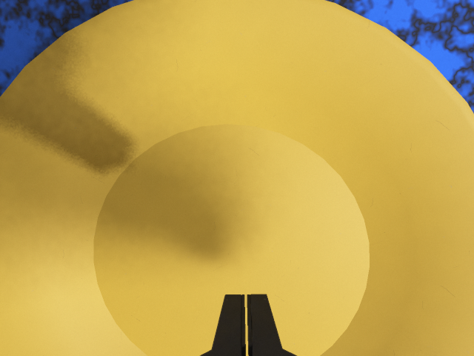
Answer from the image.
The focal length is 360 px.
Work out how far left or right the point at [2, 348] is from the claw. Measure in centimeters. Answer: My estimate is 9.5 cm to the left.
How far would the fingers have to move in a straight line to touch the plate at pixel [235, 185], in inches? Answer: Distance is 1.9 in.
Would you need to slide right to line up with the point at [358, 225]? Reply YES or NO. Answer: YES
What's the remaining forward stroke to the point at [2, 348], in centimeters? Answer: Something like 2.1 cm.
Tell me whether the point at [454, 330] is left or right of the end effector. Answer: My answer: right.
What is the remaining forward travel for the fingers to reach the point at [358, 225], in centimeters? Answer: About 3.3 cm, forward only.
